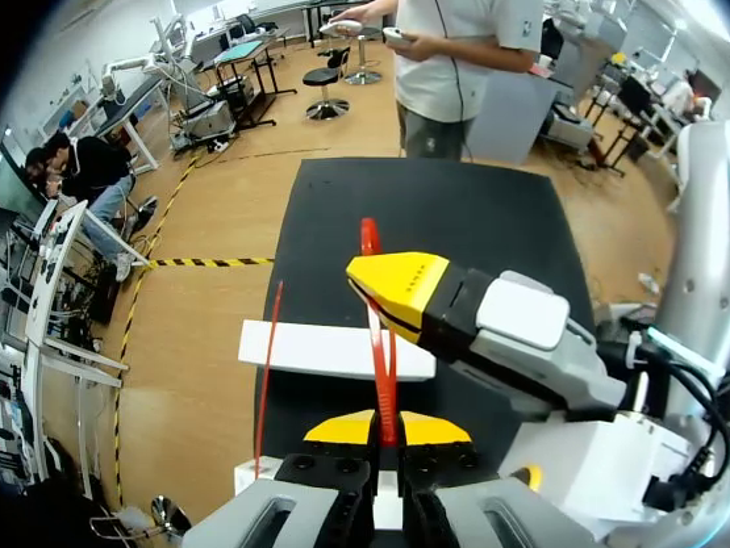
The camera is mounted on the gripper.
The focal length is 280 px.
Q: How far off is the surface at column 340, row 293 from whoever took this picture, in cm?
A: 51.4
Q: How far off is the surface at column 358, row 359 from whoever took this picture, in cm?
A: 35.2
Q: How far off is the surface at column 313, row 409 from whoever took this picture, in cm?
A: 42.7
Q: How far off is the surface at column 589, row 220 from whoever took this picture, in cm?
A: 149.9
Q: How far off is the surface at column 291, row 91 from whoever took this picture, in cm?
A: 226.4
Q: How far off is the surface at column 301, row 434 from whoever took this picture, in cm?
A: 40.7
